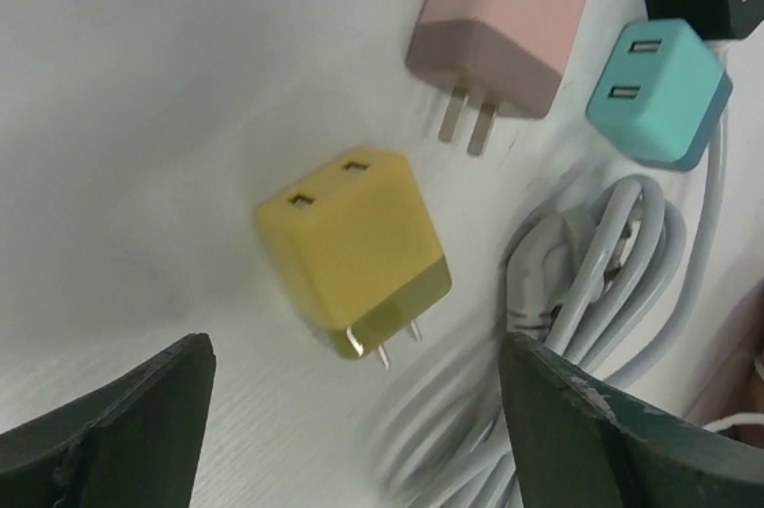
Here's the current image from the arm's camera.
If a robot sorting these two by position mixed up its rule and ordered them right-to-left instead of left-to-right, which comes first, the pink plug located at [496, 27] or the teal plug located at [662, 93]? The teal plug.
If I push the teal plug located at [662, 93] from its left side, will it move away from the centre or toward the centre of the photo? Away from the centre.
